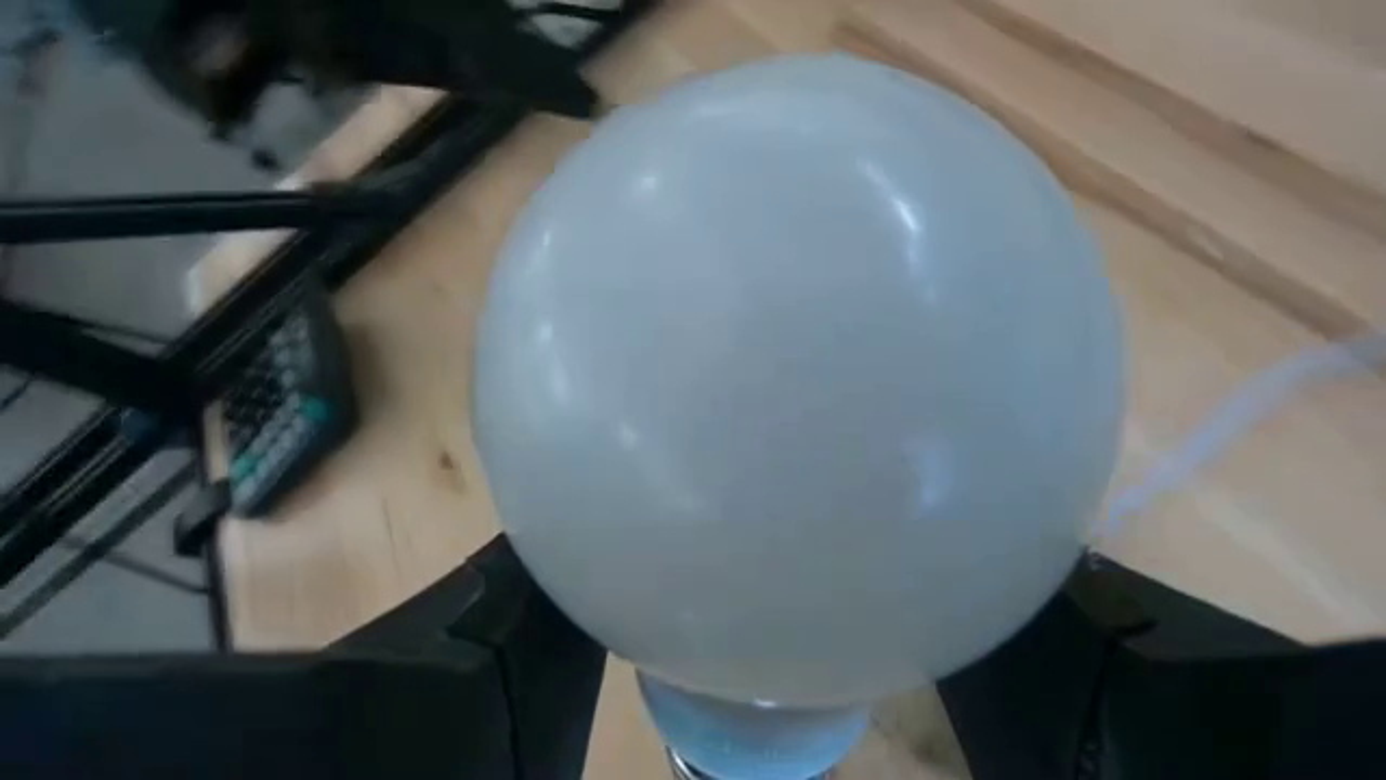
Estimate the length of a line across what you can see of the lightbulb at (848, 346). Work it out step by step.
Real size ≈ 6.0 cm
Edge pixels: (538, 580), (1059, 188)
Size in the image = sqrt((1059 - 538)^2 + (580 - 188)^2) = 652 px
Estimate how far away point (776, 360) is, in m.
0.052
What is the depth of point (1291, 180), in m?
0.276
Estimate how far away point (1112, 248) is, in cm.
29.7
